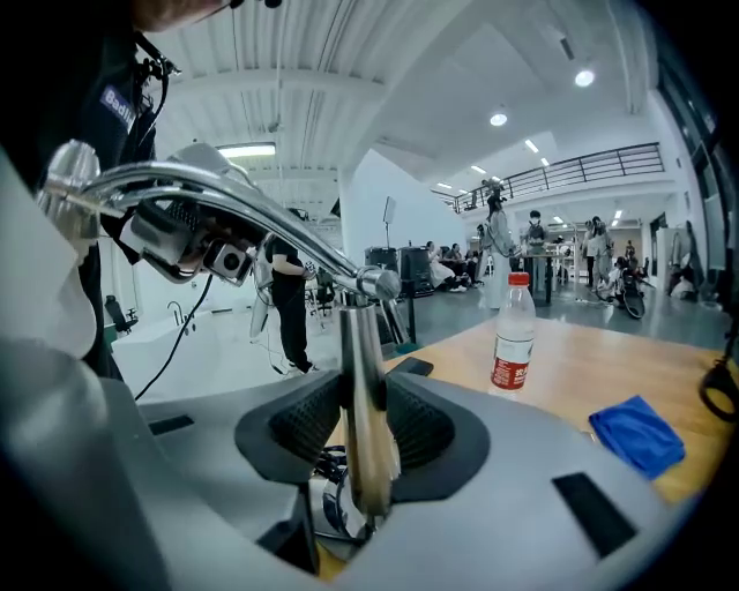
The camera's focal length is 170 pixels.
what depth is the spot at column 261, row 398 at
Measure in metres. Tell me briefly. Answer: Roughly 0.06 meters.
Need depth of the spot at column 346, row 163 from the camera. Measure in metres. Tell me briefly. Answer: 2.36 meters.
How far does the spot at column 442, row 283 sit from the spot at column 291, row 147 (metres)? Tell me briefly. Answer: Looks like 3.73 meters.
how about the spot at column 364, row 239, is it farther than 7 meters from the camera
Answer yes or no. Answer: No.
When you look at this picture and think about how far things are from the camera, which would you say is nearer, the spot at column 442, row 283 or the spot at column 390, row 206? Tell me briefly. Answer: the spot at column 390, row 206
